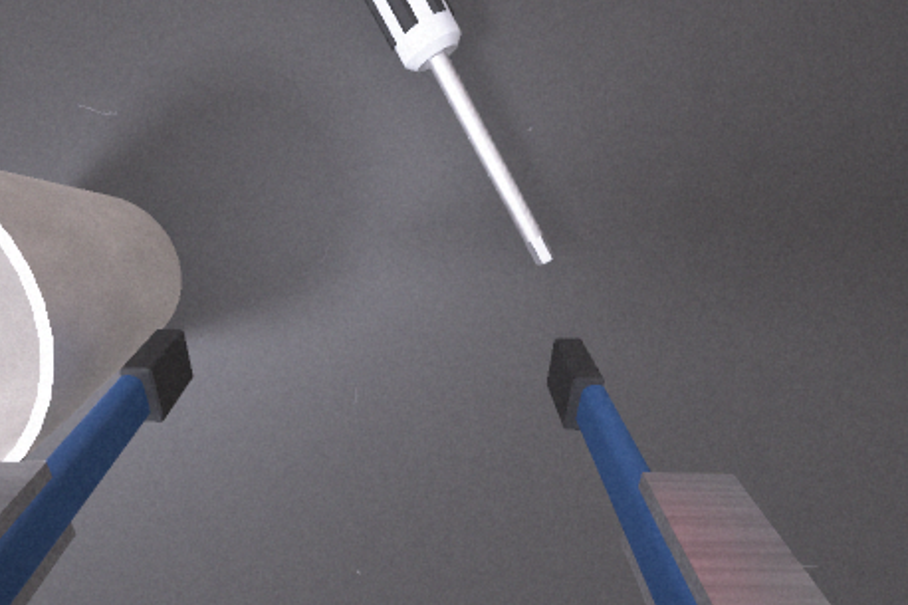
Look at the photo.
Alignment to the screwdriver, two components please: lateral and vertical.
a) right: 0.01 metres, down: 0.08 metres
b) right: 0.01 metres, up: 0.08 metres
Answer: b
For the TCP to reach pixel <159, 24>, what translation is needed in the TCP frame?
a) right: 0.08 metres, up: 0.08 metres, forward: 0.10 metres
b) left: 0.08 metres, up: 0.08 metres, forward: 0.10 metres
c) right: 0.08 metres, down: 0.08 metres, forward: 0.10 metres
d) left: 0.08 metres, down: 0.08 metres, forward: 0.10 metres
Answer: b
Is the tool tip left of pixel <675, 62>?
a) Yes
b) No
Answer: a
